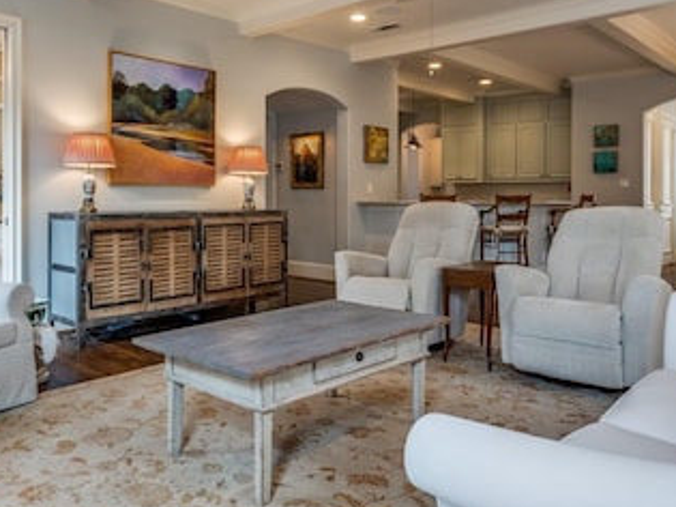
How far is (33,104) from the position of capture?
14.3 ft

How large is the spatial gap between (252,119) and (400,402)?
366 centimetres

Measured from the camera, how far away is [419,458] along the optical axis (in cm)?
105

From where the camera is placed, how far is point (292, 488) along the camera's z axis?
2.33 metres

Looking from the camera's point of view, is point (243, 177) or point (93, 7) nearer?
point (93, 7)

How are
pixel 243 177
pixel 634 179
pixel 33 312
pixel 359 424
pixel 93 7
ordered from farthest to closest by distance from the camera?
pixel 634 179, pixel 243 177, pixel 93 7, pixel 33 312, pixel 359 424

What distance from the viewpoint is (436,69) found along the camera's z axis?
27.6 feet

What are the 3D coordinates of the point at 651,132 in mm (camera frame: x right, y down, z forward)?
(4342, -1727, 8831)

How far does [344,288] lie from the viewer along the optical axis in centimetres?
445

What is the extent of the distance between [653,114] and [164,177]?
7.09 meters

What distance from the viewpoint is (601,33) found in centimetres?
616

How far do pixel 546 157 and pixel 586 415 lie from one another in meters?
7.56

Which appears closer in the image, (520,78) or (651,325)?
(651,325)

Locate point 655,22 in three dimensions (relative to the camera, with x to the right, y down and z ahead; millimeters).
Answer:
(3238, -2388, 6397)

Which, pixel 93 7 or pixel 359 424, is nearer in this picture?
pixel 359 424

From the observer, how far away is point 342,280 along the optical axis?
4.55 metres

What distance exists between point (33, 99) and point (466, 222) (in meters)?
3.29

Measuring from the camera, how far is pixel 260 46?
20.0 ft

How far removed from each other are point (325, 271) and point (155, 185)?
3.16m

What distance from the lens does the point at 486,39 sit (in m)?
6.17

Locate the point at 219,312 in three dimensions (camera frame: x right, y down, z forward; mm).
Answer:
(-1103, 527, 5685)

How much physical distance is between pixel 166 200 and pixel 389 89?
12.3 ft

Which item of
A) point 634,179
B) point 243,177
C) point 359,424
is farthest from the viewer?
point 634,179
